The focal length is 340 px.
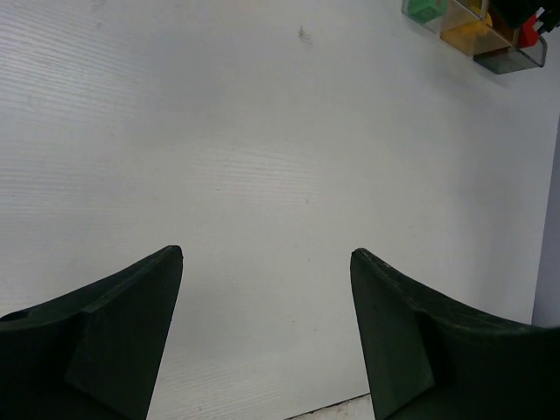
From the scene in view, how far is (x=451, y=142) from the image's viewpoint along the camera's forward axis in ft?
1.670

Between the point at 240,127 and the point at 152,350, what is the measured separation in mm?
258

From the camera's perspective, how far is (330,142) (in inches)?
15.54

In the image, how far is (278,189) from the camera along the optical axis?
14.41 inches

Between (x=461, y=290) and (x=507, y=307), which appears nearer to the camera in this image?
(x=461, y=290)

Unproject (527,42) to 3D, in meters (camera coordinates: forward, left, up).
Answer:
(0.479, -0.355, 0.245)

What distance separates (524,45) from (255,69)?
40.9 centimetres

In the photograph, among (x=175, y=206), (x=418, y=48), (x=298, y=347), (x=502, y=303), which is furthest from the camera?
(x=502, y=303)

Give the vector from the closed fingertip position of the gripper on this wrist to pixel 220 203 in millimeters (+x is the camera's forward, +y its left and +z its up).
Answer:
(185, 49, 29)

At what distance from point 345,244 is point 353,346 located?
0.139 meters

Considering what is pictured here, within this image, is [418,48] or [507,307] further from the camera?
[507,307]

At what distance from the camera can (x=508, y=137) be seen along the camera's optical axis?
1.930ft

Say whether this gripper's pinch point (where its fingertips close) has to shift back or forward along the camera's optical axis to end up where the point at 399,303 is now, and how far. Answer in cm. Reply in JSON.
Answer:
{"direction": "back", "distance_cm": 6.0}

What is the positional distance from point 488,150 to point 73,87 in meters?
0.591

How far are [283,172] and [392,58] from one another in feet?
0.711

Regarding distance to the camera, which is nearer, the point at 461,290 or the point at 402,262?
the point at 402,262

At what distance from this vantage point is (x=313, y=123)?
38.1 cm

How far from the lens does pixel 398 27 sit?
431mm

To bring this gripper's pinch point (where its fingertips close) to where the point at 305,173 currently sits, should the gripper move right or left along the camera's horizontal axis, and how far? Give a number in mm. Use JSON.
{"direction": "right", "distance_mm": 38}

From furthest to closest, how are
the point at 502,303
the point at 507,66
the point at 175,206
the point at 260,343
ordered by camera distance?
the point at 502,303 > the point at 507,66 > the point at 260,343 > the point at 175,206

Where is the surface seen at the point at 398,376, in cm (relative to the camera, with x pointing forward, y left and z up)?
(9.1, -3.3, -4.3)

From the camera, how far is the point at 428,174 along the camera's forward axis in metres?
0.488

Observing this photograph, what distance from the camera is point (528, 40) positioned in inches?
18.87

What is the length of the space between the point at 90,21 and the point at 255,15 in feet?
0.492

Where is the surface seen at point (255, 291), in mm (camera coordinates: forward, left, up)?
(364, 23, -81)

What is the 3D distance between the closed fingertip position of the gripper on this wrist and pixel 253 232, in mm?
208

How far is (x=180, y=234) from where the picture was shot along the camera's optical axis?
318 mm
